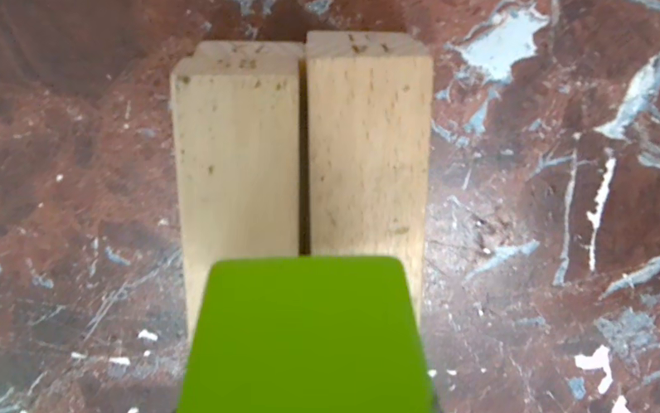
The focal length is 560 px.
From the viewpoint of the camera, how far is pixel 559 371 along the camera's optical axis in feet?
0.60

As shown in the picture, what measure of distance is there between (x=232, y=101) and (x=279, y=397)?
55 mm

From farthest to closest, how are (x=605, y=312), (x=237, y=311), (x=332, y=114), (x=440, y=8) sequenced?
(x=605, y=312)
(x=440, y=8)
(x=332, y=114)
(x=237, y=311)

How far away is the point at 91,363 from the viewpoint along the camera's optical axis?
0.17m

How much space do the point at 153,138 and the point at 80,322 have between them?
0.06m

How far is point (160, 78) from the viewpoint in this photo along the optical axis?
132 mm

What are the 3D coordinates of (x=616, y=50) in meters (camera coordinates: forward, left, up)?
(0.138, -0.073, 0.038)

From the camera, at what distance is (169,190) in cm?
14.5

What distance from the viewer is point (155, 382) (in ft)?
0.56

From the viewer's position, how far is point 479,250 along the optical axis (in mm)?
161

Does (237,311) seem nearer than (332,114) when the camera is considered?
Yes

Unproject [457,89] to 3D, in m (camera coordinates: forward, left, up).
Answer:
(0.139, -0.032, 0.028)

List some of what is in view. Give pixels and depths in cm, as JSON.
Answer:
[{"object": "lime-green brick", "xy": [303, 388], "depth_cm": 7.1}]

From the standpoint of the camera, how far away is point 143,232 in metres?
0.15

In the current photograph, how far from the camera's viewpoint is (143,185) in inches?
5.66

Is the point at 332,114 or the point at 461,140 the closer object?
the point at 332,114

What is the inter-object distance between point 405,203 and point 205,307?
2.06 inches
